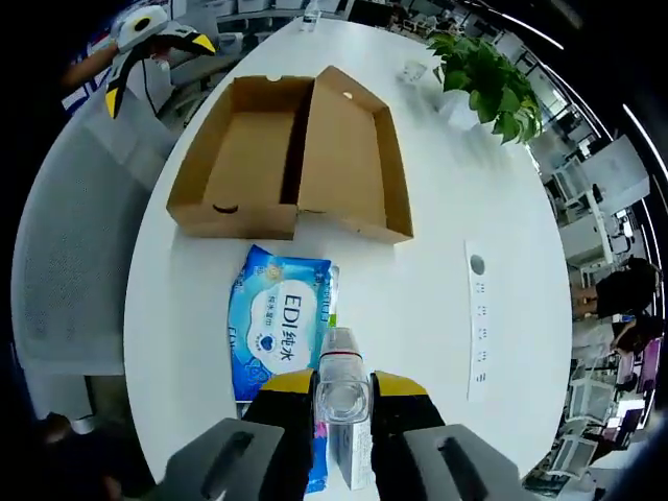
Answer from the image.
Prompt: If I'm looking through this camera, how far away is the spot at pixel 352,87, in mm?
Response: Around 307 mm.

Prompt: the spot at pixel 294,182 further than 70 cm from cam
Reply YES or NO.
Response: NO

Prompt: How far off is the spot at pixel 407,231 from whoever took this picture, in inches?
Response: About 12 in from the camera.

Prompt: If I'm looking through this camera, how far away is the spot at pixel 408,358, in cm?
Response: 29 cm, roughly.

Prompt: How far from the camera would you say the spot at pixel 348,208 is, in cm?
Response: Roughly 27 cm.

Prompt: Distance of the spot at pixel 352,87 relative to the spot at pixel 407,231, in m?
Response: roughly 0.29 m

